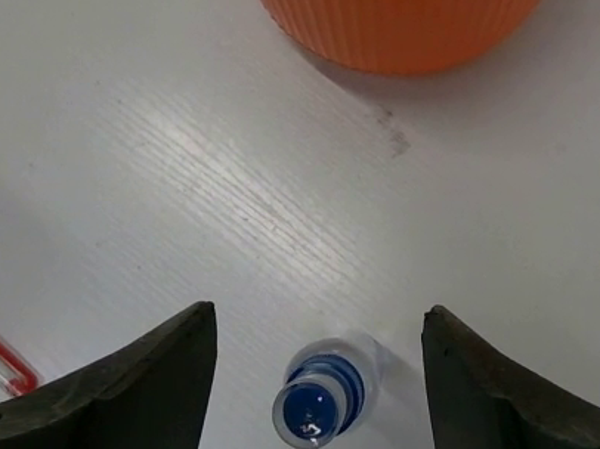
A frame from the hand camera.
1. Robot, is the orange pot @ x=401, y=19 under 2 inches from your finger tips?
No
